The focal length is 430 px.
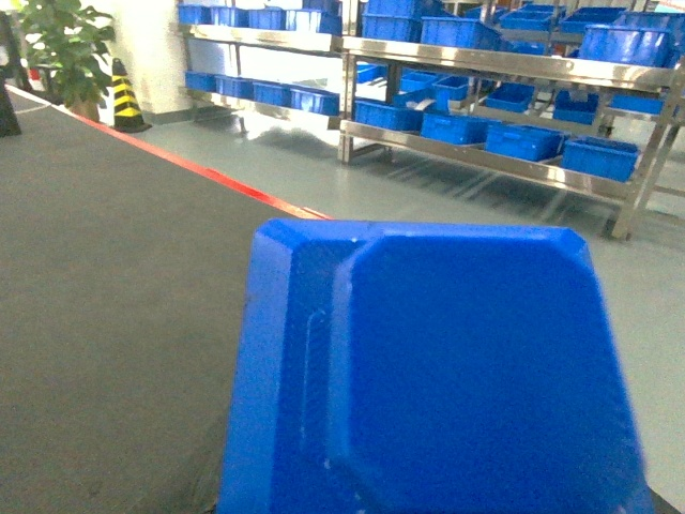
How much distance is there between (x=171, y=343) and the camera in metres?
0.410

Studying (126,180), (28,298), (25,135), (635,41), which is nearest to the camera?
(28,298)

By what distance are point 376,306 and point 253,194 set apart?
725mm

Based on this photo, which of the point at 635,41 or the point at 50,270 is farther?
the point at 635,41

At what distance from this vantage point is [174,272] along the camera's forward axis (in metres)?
0.521

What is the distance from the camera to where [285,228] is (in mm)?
77

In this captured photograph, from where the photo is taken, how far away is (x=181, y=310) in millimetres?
455

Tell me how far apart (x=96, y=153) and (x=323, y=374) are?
1022 mm

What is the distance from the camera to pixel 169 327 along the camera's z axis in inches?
16.95

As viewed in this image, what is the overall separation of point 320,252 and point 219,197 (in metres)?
0.706

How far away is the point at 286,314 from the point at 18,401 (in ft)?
1.258

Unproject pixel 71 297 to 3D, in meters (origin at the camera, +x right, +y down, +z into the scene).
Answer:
(-0.304, 0.031, 0.466)

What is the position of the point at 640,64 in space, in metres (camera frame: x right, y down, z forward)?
(1.347, -0.956, 2.019)

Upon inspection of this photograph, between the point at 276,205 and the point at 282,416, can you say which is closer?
the point at 282,416

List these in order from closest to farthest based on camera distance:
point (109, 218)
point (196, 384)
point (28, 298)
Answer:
point (196, 384), point (28, 298), point (109, 218)

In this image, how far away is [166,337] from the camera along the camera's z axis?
0.416 metres

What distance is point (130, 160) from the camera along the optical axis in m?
0.875

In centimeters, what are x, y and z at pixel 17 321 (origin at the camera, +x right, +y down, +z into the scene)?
(-33.0, 5.3, 42.4)

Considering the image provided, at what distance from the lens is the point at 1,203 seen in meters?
0.670

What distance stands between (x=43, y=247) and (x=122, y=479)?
401mm

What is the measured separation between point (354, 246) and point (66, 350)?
0.421 metres

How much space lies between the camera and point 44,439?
0.310m

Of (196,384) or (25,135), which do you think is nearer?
(196,384)
